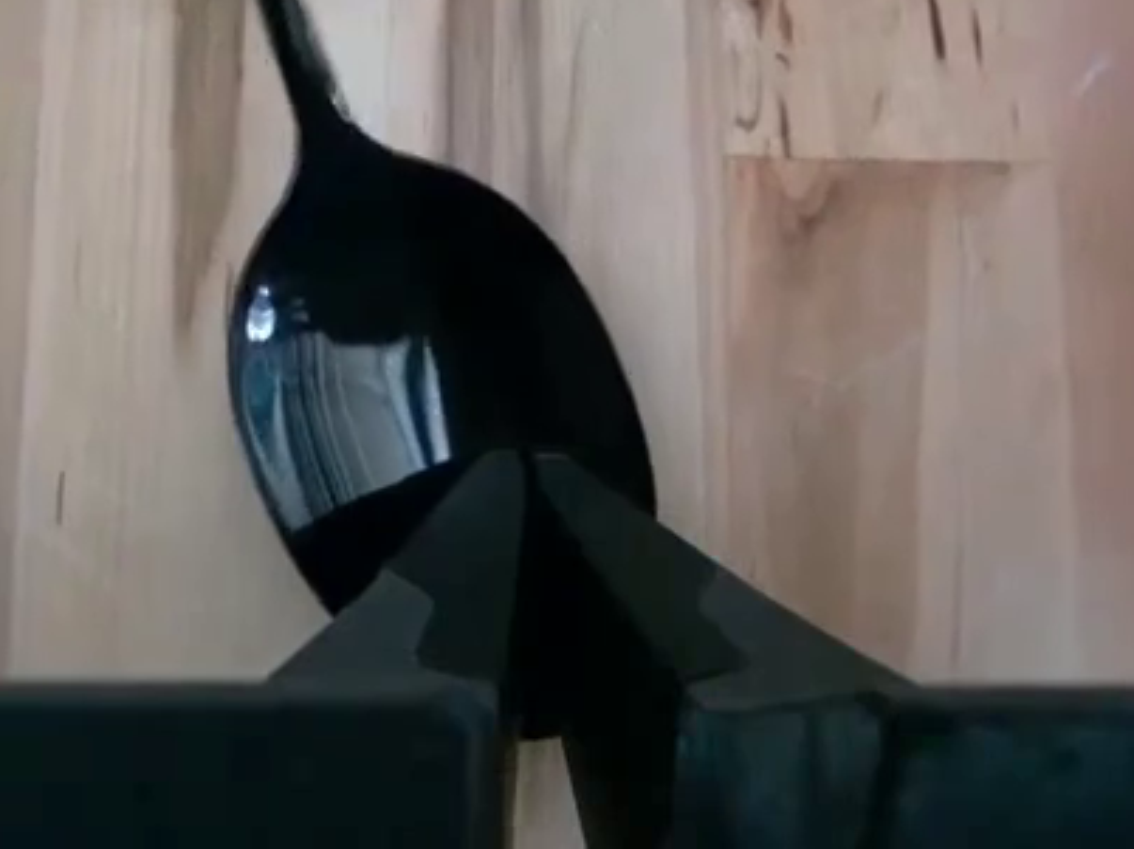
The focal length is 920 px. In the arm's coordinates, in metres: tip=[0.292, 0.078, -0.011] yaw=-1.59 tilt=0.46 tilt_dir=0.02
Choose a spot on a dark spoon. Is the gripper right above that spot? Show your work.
Dark spoon: at (404, 385)
Going straight down, the gripper lands at: (533, 490)
Error right in the image ~ -0.015 m
Error up in the image ~ 0.013 m
Image right, in the arm's axes = (cos(yaw), sin(yaw)) = (cos(-1.59), sin(-1.59)) = (-0.019, -1.000)
Image up, in the arm's axes = (-sin(yaw), cos(yaw)) = (1.000, -0.019)
Move = error right * image right + error up * image up = -0.015 * (-0.019, -1.000) + 0.013 * (1.000, -0.019) = (0.013, 0.015) m
Goal = tip + move = (0.292, 0.078) + (0.013, 0.015) = (0.305, 0.093) m
Distance to move = sqrt(0.013**2 + 0.015**2) = 0.01985 m
Lined up (within 0.02 m)? 0.01985 < 0.02, so yes
